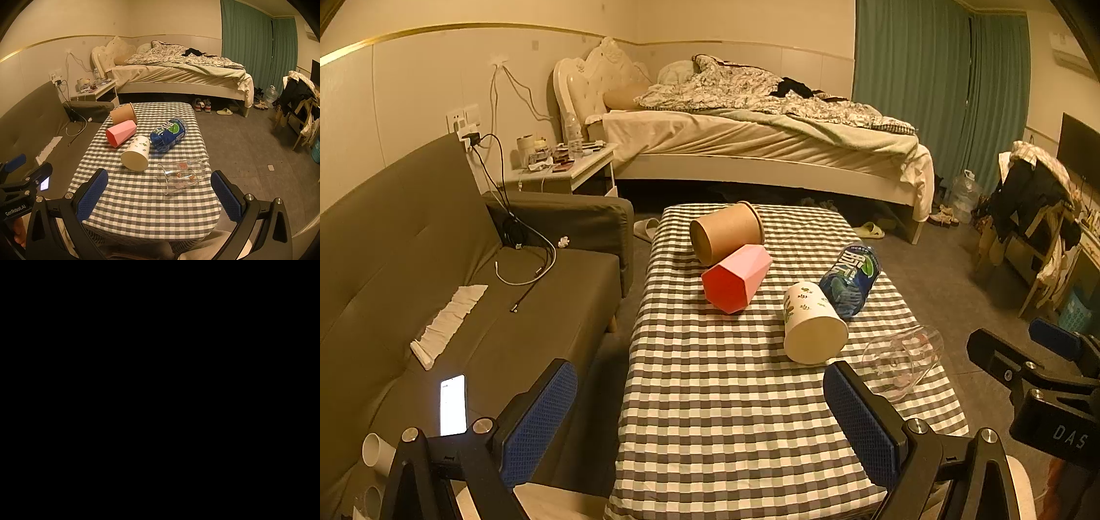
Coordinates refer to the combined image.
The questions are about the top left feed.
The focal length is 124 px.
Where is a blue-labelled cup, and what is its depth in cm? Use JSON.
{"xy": [169, 133], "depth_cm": 34.1}
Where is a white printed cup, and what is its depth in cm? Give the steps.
Location: (136, 153)
Edges: (123, 152), (148, 154)
Apparent span = √((148 − 123)² + (154 − 152)²) = 25 px
Real span ≈ 6.2 cm
Depth = focal length × real span ÷ apparent span = 124 × 6.2 ÷ 25 = 30.8 cm
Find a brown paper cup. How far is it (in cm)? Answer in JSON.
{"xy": [123, 116], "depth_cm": 42.4}
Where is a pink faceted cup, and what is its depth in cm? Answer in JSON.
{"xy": [121, 133], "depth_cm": 36.9}
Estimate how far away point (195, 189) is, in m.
0.266
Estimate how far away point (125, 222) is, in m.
0.206
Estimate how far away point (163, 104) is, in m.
0.613
